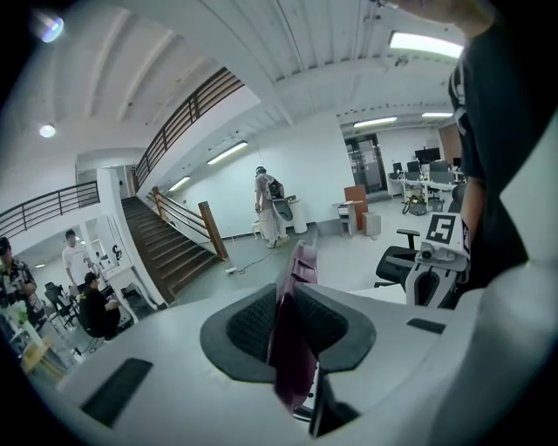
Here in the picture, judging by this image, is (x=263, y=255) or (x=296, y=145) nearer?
(x=263, y=255)

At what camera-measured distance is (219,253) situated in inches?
101.64

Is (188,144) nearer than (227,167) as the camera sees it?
Yes

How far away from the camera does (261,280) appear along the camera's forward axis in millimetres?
1673

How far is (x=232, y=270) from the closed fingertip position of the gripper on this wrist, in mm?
2199

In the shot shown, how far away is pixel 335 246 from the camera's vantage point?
2.46 meters

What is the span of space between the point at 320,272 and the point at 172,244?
10.172 feet

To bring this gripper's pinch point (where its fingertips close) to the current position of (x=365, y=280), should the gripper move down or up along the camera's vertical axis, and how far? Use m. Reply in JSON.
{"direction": "down", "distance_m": 0.701}

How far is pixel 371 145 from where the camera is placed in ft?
13.65

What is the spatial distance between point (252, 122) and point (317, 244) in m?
2.93

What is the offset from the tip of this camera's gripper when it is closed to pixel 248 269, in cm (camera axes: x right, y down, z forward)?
(-55.6, 72.5, 189.8)

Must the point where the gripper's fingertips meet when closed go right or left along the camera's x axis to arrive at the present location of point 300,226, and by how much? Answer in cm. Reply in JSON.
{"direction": "right", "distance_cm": 39.3}

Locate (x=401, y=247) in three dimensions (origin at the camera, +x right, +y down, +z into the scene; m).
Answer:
(1.258, 0.279, 1.089)

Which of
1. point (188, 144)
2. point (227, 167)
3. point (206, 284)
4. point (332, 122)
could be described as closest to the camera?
point (206, 284)

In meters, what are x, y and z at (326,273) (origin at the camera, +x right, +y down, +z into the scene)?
(0.657, 0.767, 1.816)

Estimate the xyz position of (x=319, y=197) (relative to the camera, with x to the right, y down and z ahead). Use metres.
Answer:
(0.862, -0.558, 2.934)

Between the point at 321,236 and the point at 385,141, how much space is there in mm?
4668

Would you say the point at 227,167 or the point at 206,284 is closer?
the point at 206,284

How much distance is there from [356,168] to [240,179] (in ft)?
14.52

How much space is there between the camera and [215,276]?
198.9 cm

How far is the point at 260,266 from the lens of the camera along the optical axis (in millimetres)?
2017

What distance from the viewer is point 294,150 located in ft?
9.08

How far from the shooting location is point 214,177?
355.9 centimetres

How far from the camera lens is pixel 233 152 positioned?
317.9 cm

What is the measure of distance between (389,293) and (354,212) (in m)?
2.43

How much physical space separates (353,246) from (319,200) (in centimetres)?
126.7

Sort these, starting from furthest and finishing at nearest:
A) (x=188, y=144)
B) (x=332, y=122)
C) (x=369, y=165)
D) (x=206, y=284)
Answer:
(x=369, y=165), (x=332, y=122), (x=188, y=144), (x=206, y=284)
